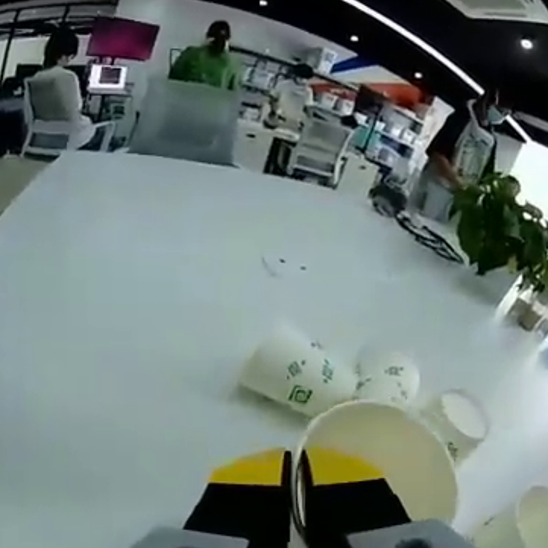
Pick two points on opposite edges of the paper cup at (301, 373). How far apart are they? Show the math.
Real size ~ 5.6 cm
Endpoints: (286, 404), (317, 343)
Apparent size = sqrt((317 - 286)**2 + (404 - 343)**2) = 68 px
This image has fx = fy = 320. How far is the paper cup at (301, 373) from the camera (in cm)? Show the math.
Distance from the camera = focal length * real size / apparent size = 320 * 5.6 / 68 = 26.4 cm
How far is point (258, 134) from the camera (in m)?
2.52
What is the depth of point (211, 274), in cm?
42.4
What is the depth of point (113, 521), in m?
0.15
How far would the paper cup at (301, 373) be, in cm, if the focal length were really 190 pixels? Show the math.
Distance from the camera = focal length * real size / apparent size = 190 * 5.6 / 68 = 15.6 cm
